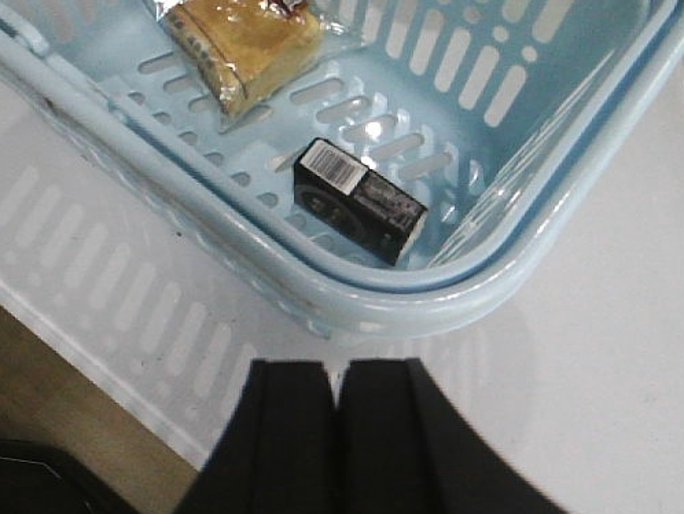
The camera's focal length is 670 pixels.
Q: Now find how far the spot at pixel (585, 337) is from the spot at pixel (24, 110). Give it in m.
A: 0.371
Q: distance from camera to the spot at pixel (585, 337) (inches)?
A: 15.9
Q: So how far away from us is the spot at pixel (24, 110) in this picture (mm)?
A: 421
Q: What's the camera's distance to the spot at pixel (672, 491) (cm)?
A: 37.8
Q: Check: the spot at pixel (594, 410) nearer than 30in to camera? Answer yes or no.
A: Yes.
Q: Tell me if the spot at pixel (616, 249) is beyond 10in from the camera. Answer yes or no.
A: Yes.
